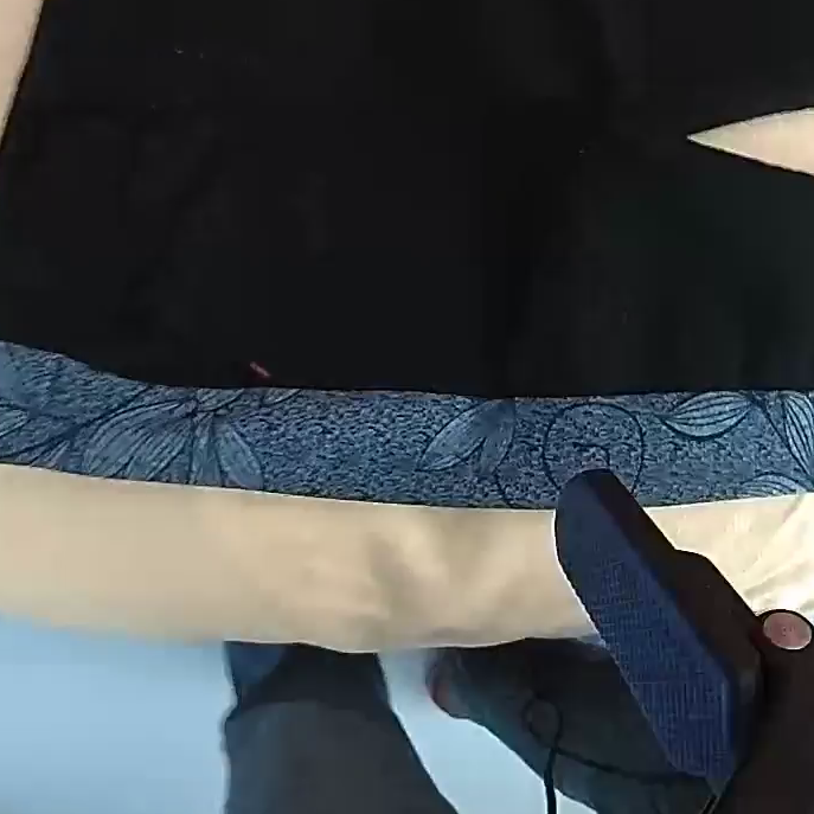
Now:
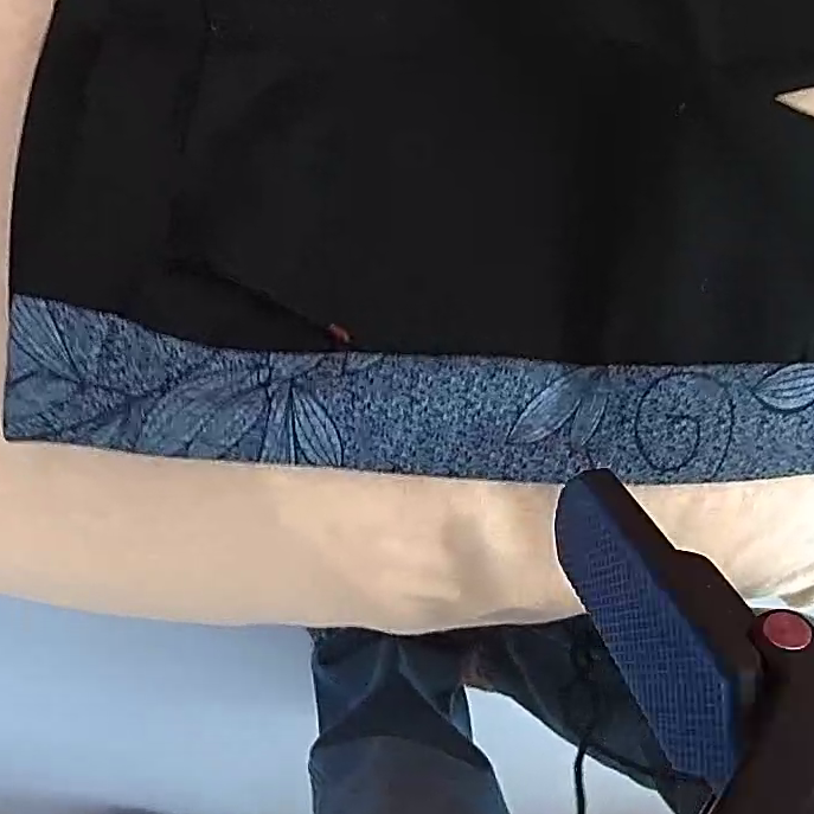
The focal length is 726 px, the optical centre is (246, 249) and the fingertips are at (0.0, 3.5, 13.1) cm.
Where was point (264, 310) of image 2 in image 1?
[192, 351]
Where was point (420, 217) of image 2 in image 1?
[336, 265]
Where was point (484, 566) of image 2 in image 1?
[409, 587]
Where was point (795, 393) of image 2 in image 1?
[709, 421]
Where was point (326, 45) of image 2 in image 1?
[257, 112]
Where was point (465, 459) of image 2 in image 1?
[377, 483]
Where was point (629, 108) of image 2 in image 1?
[541, 157]
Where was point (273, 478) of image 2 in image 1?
[205, 499]
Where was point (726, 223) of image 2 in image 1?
[635, 260]
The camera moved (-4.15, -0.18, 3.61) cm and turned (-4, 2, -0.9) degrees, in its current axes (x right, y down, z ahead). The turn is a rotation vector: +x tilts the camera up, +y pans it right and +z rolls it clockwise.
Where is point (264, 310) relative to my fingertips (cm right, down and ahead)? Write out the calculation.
In image 1: (192, 351)
Lens distortion: small
Without the rotation = (192, 351) rotated by (4, -2, 0.9) degrees = (166, 299)
Shift in x = 166 − 264 = -98 px
Pixels from centre = 166 − 246 = -80 px
Depth = (focal length × move right − pixels from centre × move ahead) ÷ shift = (726 × (-4.15) − (-80) × 3.61) ÷ (-98) = (-3012.9 − (-288.8)) ÷ (-98) = -2724.1 ÷ (-98) = 27.8 cm
Right of the camera = (x − centre x) × depth ÷ focal length = (264 − 246) × 27.8 ÷ 726 = 0.7 cm
Down from the camera = (y − centre y) × depth ÷ focal length = (310 − 249) × 27.8 ÷ 726 = 2.3 cm
Offset = (right, down, depth) − fingertips = (0.7, 2.3, 27.8) − (0.0, 3.5, 13.1) = (0.7, -1.2, 14.7) cm
Between the fingers? no
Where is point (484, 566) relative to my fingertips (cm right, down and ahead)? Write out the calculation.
In image 1: (409, 587)
Lens distortion: too large to triangulate
Depth by eye ≈ 28.6 cm
Right of the camera ≈ 10.5 cm
Down from the camera ≈ 14.0 cm
Offset = (right, down, depth) − fingertips = (10.5, 14.0, 28.6) − (0.0, 3.5, 13.1) = (10.5, 10.5, 15.5) cm
Between the fingers? no
